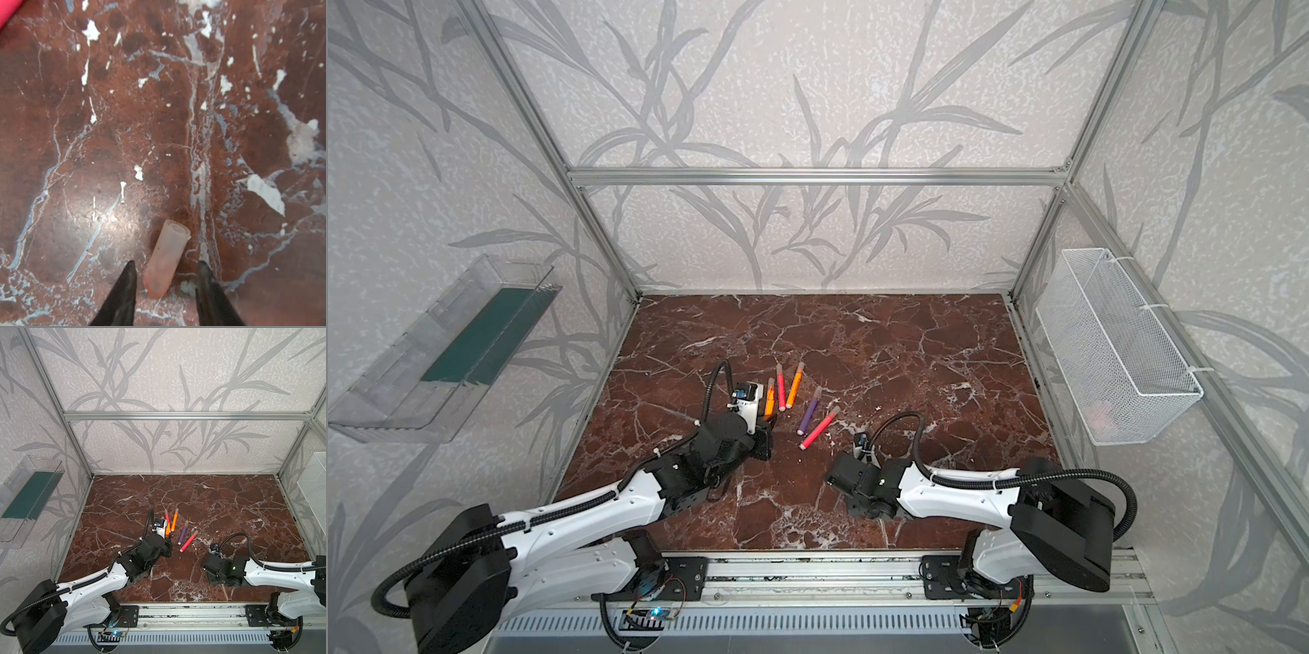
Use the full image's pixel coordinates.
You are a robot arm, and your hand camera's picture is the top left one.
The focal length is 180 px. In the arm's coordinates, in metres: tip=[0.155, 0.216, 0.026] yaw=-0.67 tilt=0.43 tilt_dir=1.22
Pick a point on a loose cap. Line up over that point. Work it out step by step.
Loose cap: pixel (166, 256)
Spot straight below the gripper: (163, 261)
Gap right in the image: about 0.001 m
Gap up in the image: about 0.002 m
Image right, in the arm's axes = (cos(yaw), sin(yaw)) = (cos(-0.67), sin(-0.67)) = (0.784, -0.621)
Image up, in the arm's axes = (-sin(yaw), cos(yaw)) = (0.621, 0.784)
Move = gap right * image right + gap up * image up = 0.001 * (0.784, -0.621) + 0.002 * (0.621, 0.784) = (0.002, 0.001) m
Target = tip + move = (0.155, 0.216) + (0.002, 0.001) = (0.157, 0.217) m
Length of the move = sqrt(0.002^2 + 0.001^2) = 0.002 m
Lined up already (within 0.02 m)? 0.002 < 0.02, so yes
